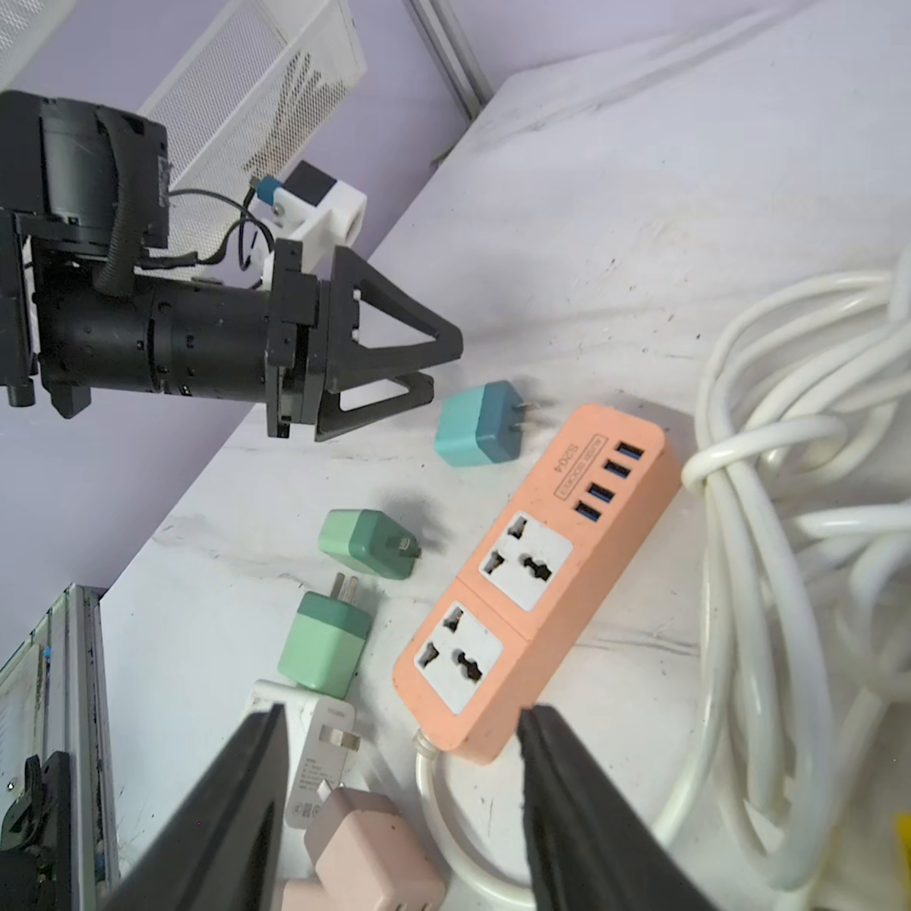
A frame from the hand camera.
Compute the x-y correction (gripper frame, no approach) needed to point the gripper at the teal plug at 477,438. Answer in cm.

4.4 to the right and 3.8 down

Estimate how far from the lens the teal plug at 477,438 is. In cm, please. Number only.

28.9

